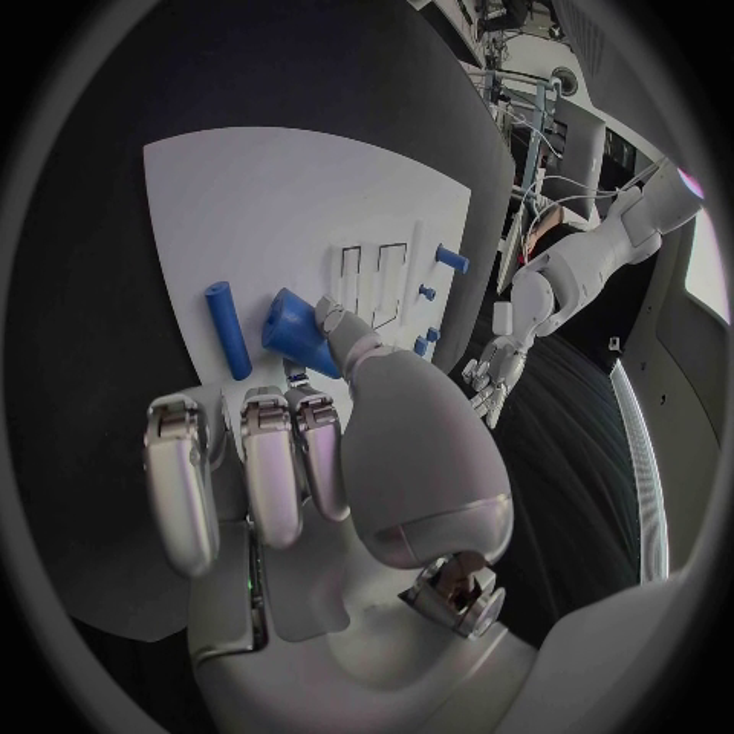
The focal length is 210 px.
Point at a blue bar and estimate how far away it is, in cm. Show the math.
Location: (227, 328)
Opposite edges: (215, 284), (241, 379)
Size in the image = √((241 - 215)² + (379 - 284)²) = 98 px
True size ≈ 5.1 cm
Depth = focal length × true size / size in the image = 210 × 5.1 / 98 = 10.9 cm
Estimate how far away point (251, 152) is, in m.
0.082
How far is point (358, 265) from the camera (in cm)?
17.5
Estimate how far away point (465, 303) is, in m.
0.518
